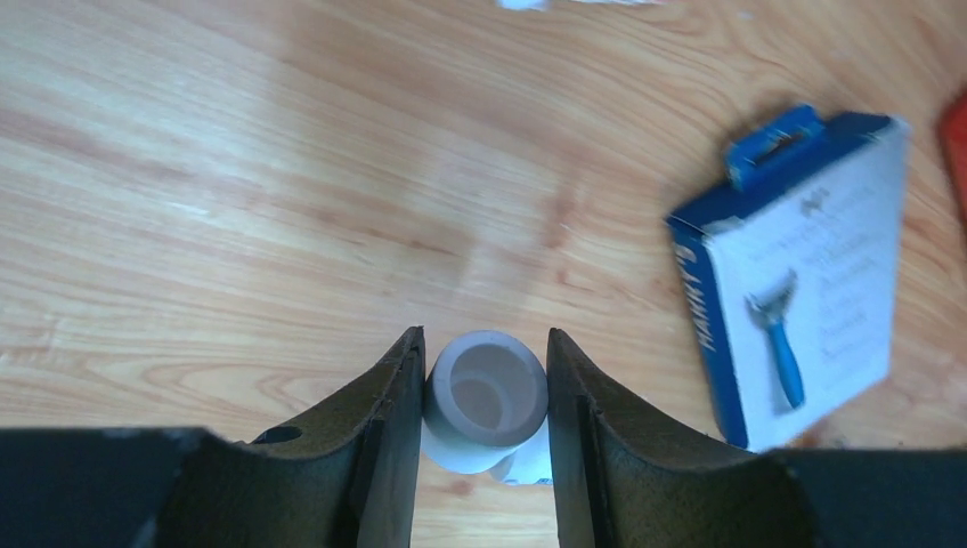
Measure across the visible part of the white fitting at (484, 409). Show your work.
Real size ≈ 3.8 cm
Endpoints: (481, 471), (490, 332)
Apparent size = √((490 - 481)² + (471 - 332)²) = 139 px
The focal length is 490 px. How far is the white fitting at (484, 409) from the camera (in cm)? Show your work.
Depth = focal length · real size / apparent size = 490 · 3.8 / 139 = 13.4 cm
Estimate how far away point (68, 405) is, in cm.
19.0
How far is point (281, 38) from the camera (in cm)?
16.1
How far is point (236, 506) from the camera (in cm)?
4.0
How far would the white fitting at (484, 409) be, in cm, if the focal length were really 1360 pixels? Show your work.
Depth = focal length · real size / apparent size = 1360 · 3.8 / 139 = 37.2 cm
